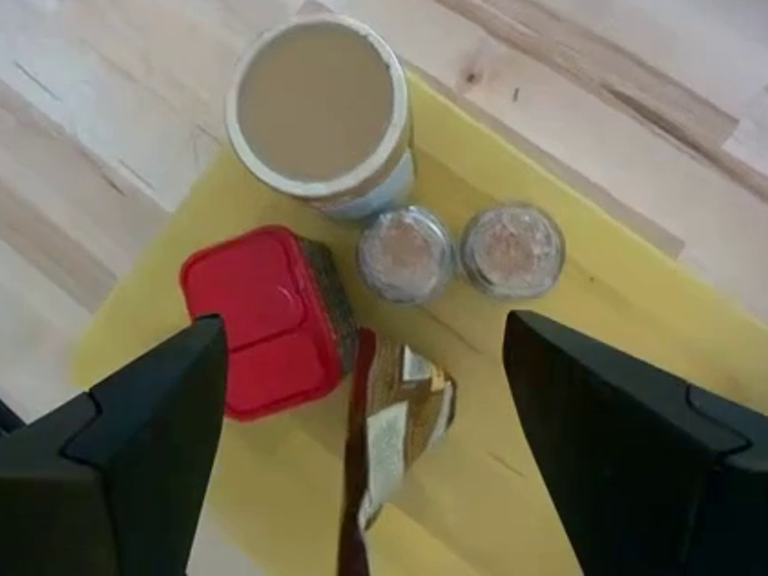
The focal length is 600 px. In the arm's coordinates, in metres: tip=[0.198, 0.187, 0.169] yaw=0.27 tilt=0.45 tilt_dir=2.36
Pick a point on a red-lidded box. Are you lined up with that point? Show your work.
Red-lidded box: pixel (259, 321)
Spot straight below the gripper: (425, 302)
Offset right in the picture ≈ -0.057 m
Offset up in the picture ≈ -0.006 m
Picture right, in the arm's axes = (cos(yaw), sin(yaw)) = (cos(0.27), sin(0.27)) = (0.964, 0.267)
Picture up, in the arm's axes = (-sin(yaw), cos(yaw)) = (-0.267, 0.964)
Move = offset right × picture right + offset up × picture up = -0.057 × (0.964, 0.267) + (-0.006) × (-0.267, 0.964) = (-0.053, -0.021) m
Target = tip + move = (0.198, 0.187) + (-0.053, -0.021) = (0.145, 0.166) m
Length of the move = √((-0.053)² + (-0.021)²) = 0.057 m
Lined up (within 0.02 m)? 0.057 ≥ 0.02, so no
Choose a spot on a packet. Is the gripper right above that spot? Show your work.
Packet: pixel (404, 411)
Spot straight below the gripper: (425, 302)
Offset right in the picture ≈ -0.009 m
Offset up in the picture ≈ -0.043 m
Picture right, in the arm's axes = (cos(yaw), sin(yaw)) = (cos(0.27), sin(0.27)) = (0.964, 0.267)
Picture up, in the arm's axes = (-sin(yaw), cos(yaw)) = (-0.267, 0.964)
Move = offset right × picture right + offset up × picture up = -0.009 × (0.964, 0.267) + (-0.043) × (-0.267, 0.964) = (0.003, -0.044) m
Target = tip + move = (0.198, 0.187) + (0.003, -0.044) = (0.201, 0.143) m
Length of the move = √(0.003² + (-0.044)²) = 0.044 m
Lined up (within 0.02 m)? 0.044 ≥ 0.02, so no
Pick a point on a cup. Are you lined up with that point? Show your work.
Cup: pixel (316, 112)
Spot straight below the gripper: (425, 302)
Offset right in the picture ≈ -0.029 m
Offset up in the picture ≈ 0.062 m
Picture right, in the arm's axes = (cos(yaw), sin(yaw)) = (cos(0.27), sin(0.27)) = (0.964, 0.267)
Picture up, in the arm's axes = (-sin(yaw), cos(yaw)) = (-0.267, 0.964)
Move = offset right × picture right + offset up × picture up = -0.029 × (0.964, 0.267) + 0.062 × (-0.267, 0.964) = (-0.045, 0.052) m
Target = tip + move = (0.198, 0.187) + (-0.045, 0.052) = (0.153, 0.239) m
Length of the move = √((-0.045)² + 0.052²) = 0.069 m
Lined up (within 0.02 m)? 0.069 ≥ 0.02, so no
